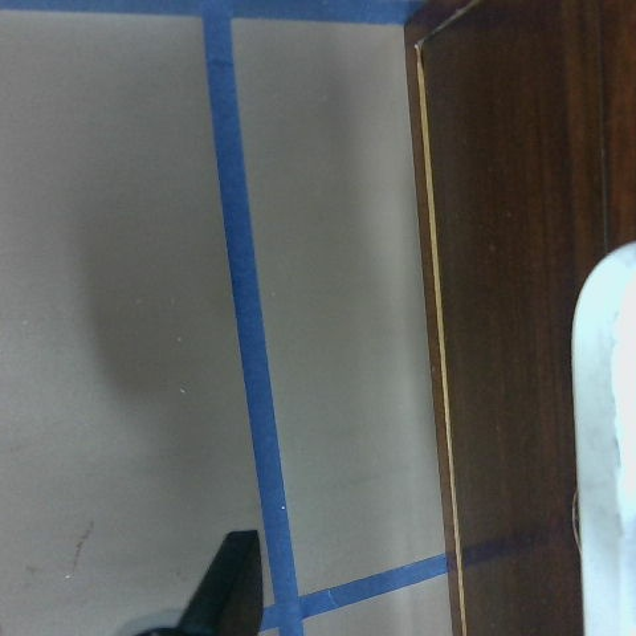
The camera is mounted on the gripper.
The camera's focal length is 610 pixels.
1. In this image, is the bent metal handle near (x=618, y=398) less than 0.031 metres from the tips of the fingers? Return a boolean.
False
